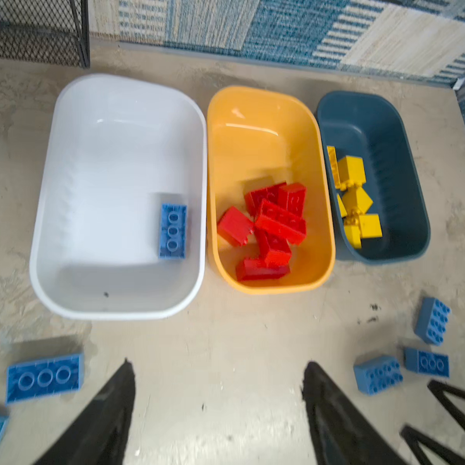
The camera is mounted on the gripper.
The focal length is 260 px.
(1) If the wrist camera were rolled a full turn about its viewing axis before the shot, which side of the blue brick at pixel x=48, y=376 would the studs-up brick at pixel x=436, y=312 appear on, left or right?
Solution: right
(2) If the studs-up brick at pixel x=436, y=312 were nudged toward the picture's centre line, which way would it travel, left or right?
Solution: left
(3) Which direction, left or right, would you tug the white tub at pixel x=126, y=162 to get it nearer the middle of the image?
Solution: right
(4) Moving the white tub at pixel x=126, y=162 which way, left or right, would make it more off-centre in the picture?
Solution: left
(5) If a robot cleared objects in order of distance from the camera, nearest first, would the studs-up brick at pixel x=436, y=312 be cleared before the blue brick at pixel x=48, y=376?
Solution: no
